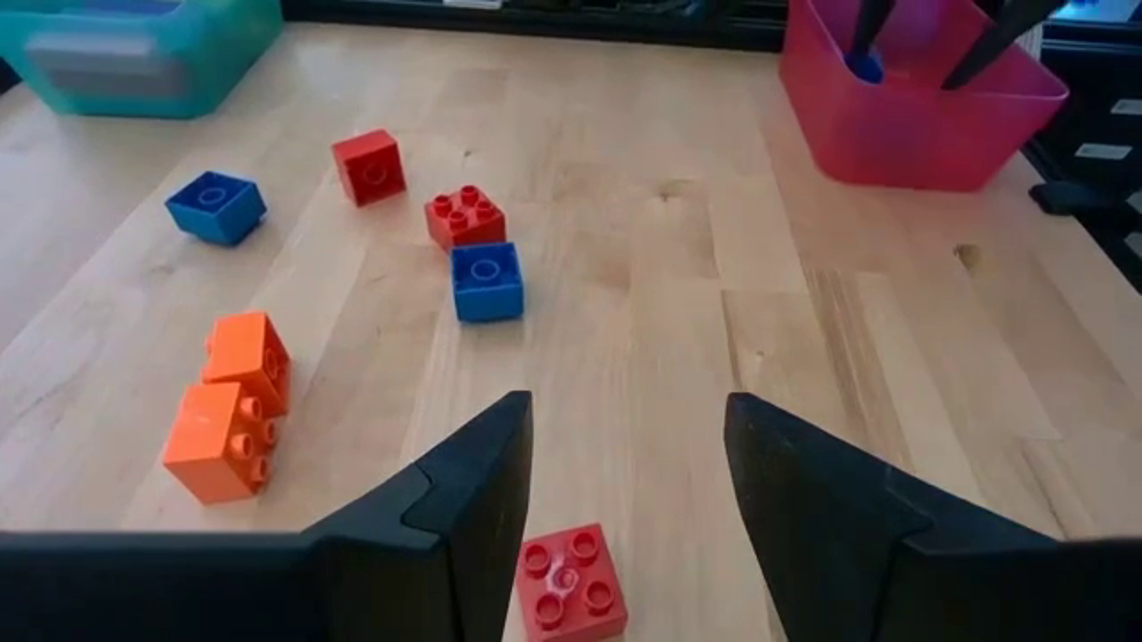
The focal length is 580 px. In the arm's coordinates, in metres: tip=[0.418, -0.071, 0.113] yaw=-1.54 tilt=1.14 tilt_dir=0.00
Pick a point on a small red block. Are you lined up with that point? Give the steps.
Small red block: at (571, 580)
Spot straight below the gripper: (590, 607)
Gap right in the image ~ -0.006 m
Gap up in the image ~ 0.009 m
Image right, in the arm's axes = (cos(yaw), sin(yaw)) = (cos(-1.54), sin(-1.54)) = (0.031, -1.000)
Image up, in the arm's axes = (-sin(yaw), cos(yaw)) = (1.000, 0.031)
Move = gap right * image right + gap up * image up = -0.006 * (0.031, -1.000) + 0.009 * (1.000, 0.031) = (0.009, 0.006) m
New position = tip + move = (0.418, -0.071) + (0.009, 0.006) = (0.427, -0.065) m
Distance to move = sqrt(0.009**2 + 0.006**2) = 0.011 m
Lined up (within 0.02 m)? 0.011 < 0.02, so yes
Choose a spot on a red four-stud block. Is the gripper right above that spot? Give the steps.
Red four-stud block: at (464, 216)
Spot straight below the gripper: (590, 607)
Gap right in the image ~ -0.061 m
Gap up in the image ~ 0.186 m
Image right, in the arm's axes = (cos(yaw), sin(yaw)) = (cos(-1.54), sin(-1.54)) = (0.031, -1.000)
Image up, in the arm's axes = (-sin(yaw), cos(yaw)) = (1.000, 0.031)
Move = gap right * image right + gap up * image up = -0.061 * (0.031, -1.000) + 0.186 * (1.000, 0.031) = (0.184, 0.067) m
New position = tip + move = (0.418, -0.071) + (0.184, 0.067) = (0.602, -0.004) m
Distance to move = sqrt(0.184**2 + 0.067**2) = 0.196 m
Lined up (within 0.02 m)? 0.196 >= 0.02, so no
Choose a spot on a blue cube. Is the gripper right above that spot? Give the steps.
Blue cube: at (486, 280)
Spot straight below the gripper: (590, 607)
Gap right in the image ~ -0.046 m
Gap up in the image ~ 0.141 m
Image right, in the arm's axes = (cos(yaw), sin(yaw)) = (cos(-1.54), sin(-1.54)) = (0.031, -1.000)
Image up, in the arm's axes = (-sin(yaw), cos(yaw)) = (1.000, 0.031)
Move = gap right * image right + gap up * image up = -0.046 * (0.031, -1.000) + 0.141 * (1.000, 0.031) = (0.140, 0.050) m
New position = tip + move = (0.418, -0.071) + (0.140, 0.050) = (0.558, -0.021) m
Distance to move = sqrt(0.140**2 + 0.050**2) = 0.149 m
Lined up (within 0.02 m)? 0.149 >= 0.02, so no
